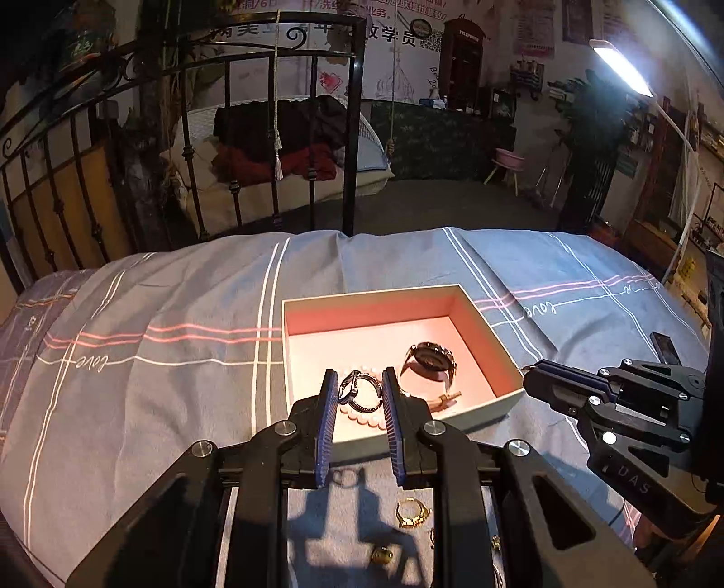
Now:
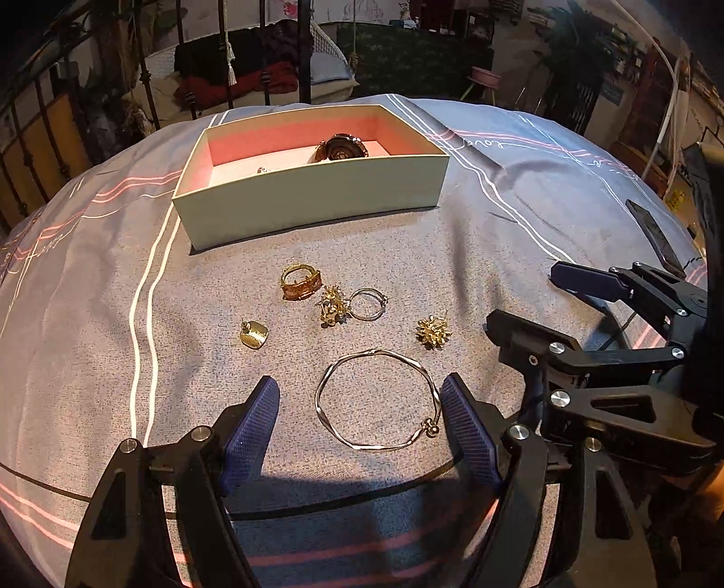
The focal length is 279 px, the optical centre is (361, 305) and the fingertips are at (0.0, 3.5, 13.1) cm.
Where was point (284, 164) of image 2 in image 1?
[369, 352]
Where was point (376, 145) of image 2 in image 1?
[449, 324]
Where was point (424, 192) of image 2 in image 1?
[502, 411]
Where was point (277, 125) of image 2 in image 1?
[359, 304]
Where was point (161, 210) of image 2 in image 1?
[241, 389]
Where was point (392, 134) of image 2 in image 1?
[466, 316]
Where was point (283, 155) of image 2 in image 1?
[363, 333]
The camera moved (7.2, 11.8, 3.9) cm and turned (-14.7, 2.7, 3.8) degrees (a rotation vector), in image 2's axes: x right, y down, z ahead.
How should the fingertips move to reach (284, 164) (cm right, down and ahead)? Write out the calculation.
Match in image 1: (369, 352)
Lens distortion: too large to triangulate
Depth ≈ 25.1 cm
Right of the camera ≈ -7.9 cm
Down from the camera ≈ -14.4 cm
From the fingertips = (right, down, depth) − fingertips = (-7.9, -14.4, 25.1) − (0.0, 3.5, 13.1) = (-7.9, -17.9, 12.0) cm
Between the fingers? no
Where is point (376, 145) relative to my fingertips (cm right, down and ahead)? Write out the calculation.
Match in image 1: (449, 324)
Lens distortion: too large to triangulate
Depth ≈ 28.5 cm
Right of the camera ≈ 1.7 cm
Down from the camera ≈ -18.5 cm
From the fingertips = (right, down, depth) − fingertips = (1.7, -18.5, 28.5) − (0.0, 3.5, 13.1) = (1.7, -22.0, 15.4) cm
Between the fingers? no
